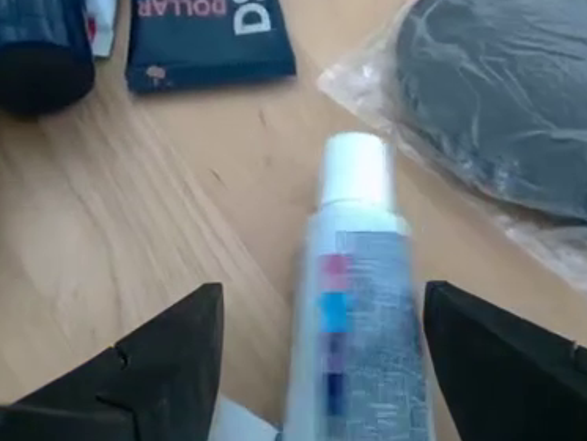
(1) What's the distance to the flat dark sachet located at <200, 0> from the camera position in millimeters?
Solution: 138 mm.
(2) Give me the range from the camera to the round dark packet located at <567, 109>. Report lengths in millimeters.
Solution: 136 mm.
(3) Work out which of the spot at pixel <103, 226> and the white tube located at <362, 329> is closer to the camera.
Solution: The white tube located at <362, 329>.
(4) camera to the dark bottle located at <16, 0> distance pls
Report lengths in millimeters.
Solution: 110 mm.
(5) Is it the case that the spot at pixel <150, 120> is closer to the camera than the spot at pixel <219, 317>? Yes or no?
Solution: No.
(6) How far away from the viewer does the spot at pixel <262, 145> sit in millimeters?
Solution: 135 mm.
